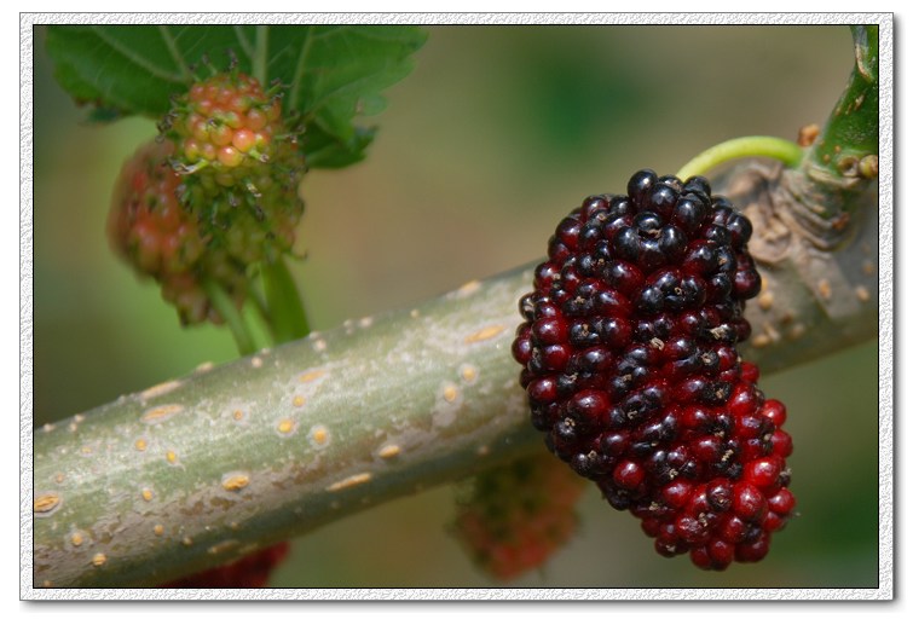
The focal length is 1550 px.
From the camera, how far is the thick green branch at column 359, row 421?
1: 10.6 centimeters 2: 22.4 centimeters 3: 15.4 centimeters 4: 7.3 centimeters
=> 1: 10.6 centimeters
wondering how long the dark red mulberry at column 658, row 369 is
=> 2.3 centimeters
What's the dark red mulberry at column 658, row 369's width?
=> 1.4 centimeters
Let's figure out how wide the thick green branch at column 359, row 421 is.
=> 1.2 centimeters
